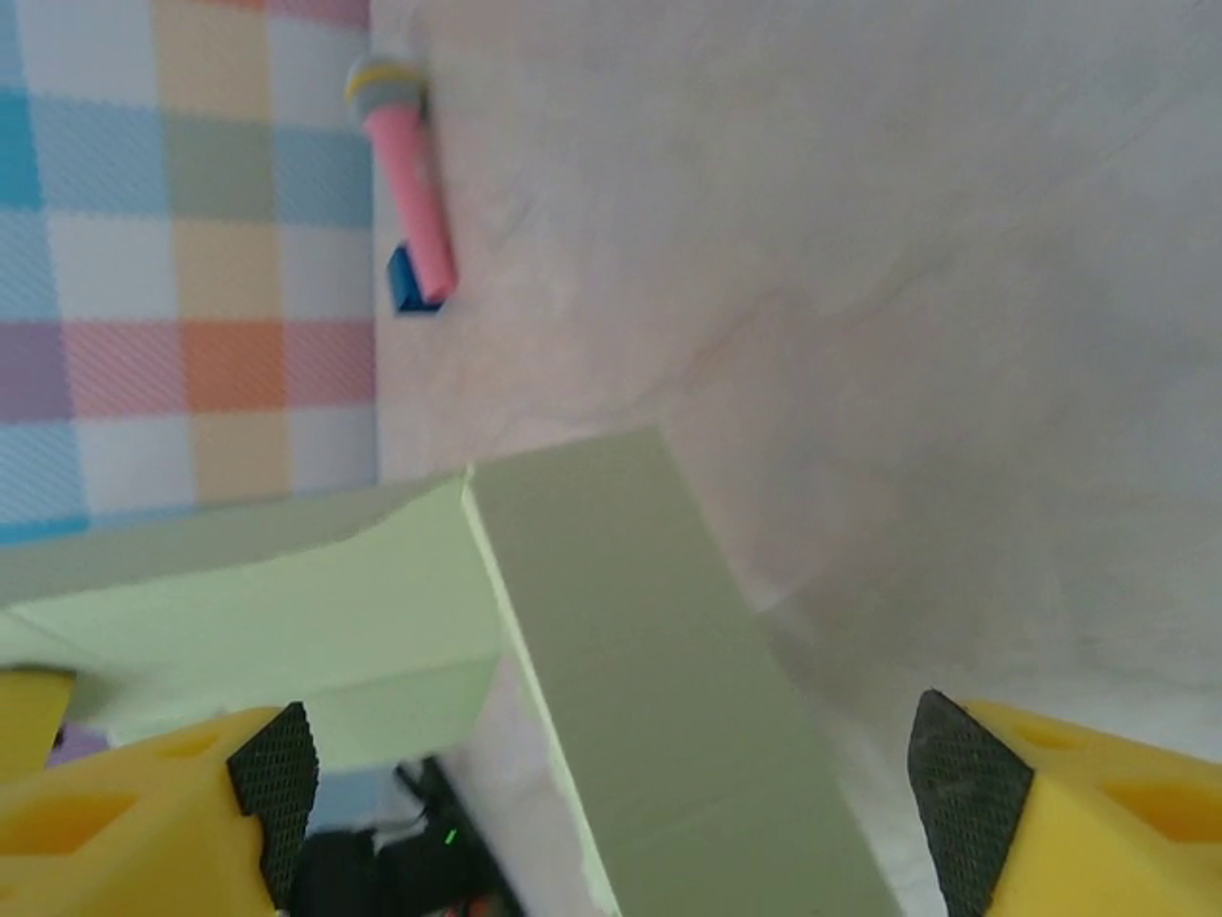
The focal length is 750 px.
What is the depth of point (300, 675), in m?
0.229
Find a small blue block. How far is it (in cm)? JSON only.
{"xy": [405, 291], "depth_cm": 52.0}
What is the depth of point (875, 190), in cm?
22.2
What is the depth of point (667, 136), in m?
0.305
